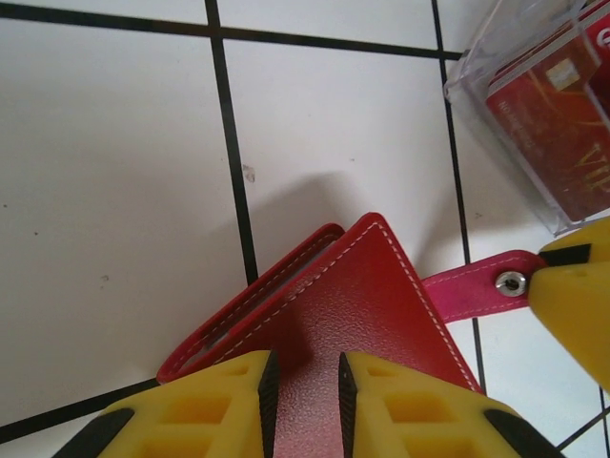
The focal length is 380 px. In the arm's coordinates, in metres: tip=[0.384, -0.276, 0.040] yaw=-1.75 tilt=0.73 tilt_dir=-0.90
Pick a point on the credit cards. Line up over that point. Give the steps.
Credit cards: at (558, 125)
Going straight down, the gripper lands at: (295, 361)
Gap right in the image ≈ 0.121 m
Gap up in the image ≈ 0.082 m
Image right, in the arm's axes = (cos(yaw), sin(yaw)) = (cos(-1.75), sin(-1.75)) = (-0.178, -0.984)
Image up, in the arm's axes = (-sin(yaw), cos(yaw)) = (0.984, -0.178)
Move = gap right × image right + gap up × image up = 0.121 × (-0.178, -0.984) + 0.082 × (0.984, -0.178) = (0.059, -0.134) m
Target = tip + move = (0.384, -0.276) + (0.059, -0.134) = (0.443, -0.410) m
Distance to move = √(0.059² + (-0.134)²) = 0.146 m
Lined up already (within 0.02 m)? 0.146 ≥ 0.02, so no
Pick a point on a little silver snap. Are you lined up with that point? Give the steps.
Little silver snap: at (512, 282)
Going straight down, the gripper lands at: (295, 361)
Gap right in the image ≈ 0.076 m
Gap up in the image ≈ 0.018 m
Image right, in the arm's axes = (cos(yaw), sin(yaw)) = (cos(-1.75), sin(-1.75)) = (-0.178, -0.984)
Image up, in the arm's axes = (-sin(yaw), cos(yaw)) = (0.984, -0.178)
Move = gap right × image right + gap up × image up = 0.076 × (-0.178, -0.984) + 0.018 × (0.984, -0.178) = (0.004, -0.078) m
Target = tip + move = (0.384, -0.276) + (0.004, -0.078) = (0.388, -0.354) m
Distance to move = √(0.004² + (-0.078)²) = 0.078 m
Lined up (within 0.02 m)? 0.078 ≥ 0.02, so no
